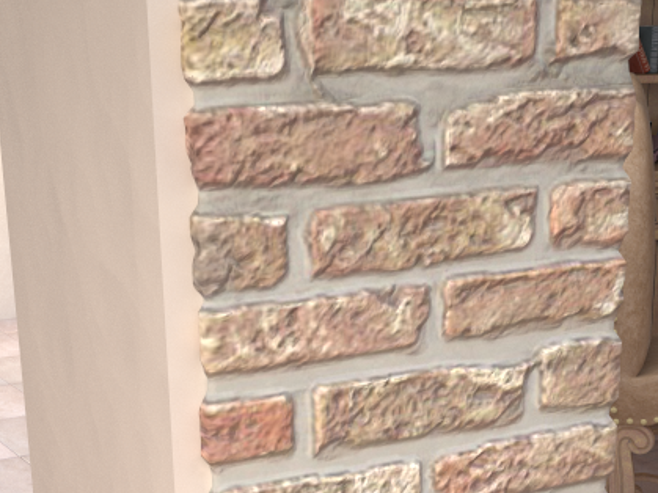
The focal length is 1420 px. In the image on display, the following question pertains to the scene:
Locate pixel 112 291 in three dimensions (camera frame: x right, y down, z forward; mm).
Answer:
(-182, 38, 1211)

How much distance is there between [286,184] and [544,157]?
251 mm

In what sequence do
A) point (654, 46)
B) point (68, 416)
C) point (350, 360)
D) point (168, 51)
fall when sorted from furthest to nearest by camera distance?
1. point (654, 46)
2. point (68, 416)
3. point (350, 360)
4. point (168, 51)

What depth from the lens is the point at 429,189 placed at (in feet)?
3.98

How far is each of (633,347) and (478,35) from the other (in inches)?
95.2

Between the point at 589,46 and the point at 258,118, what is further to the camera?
the point at 589,46

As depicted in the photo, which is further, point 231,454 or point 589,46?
point 589,46

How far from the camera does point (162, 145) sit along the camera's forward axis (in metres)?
1.10

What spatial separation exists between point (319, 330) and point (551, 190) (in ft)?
0.83

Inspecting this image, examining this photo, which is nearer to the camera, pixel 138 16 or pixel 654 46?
pixel 138 16

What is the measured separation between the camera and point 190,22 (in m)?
1.09

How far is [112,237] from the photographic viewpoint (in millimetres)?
1196

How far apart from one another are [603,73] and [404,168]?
0.22 metres

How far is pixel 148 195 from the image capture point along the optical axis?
1.12m

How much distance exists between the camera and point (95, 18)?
1174 mm

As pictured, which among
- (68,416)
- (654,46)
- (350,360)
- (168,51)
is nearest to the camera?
(168,51)

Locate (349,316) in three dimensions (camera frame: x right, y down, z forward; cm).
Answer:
(2, 6, 118)

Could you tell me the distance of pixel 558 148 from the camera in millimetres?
1272

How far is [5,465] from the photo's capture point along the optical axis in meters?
4.66

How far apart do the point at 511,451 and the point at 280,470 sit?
234 mm

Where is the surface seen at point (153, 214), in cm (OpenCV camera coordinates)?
(-13, -2, 111)

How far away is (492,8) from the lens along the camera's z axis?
3.99ft

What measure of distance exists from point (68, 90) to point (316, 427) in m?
0.35
